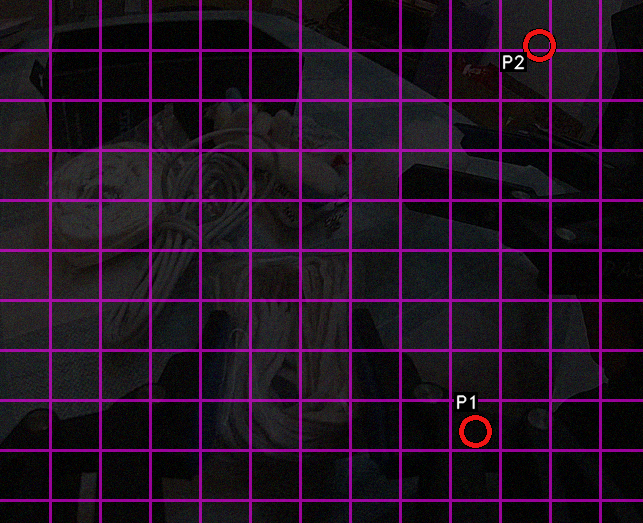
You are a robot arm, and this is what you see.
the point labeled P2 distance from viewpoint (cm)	115.5
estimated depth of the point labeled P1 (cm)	7.0
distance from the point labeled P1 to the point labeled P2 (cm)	161.3
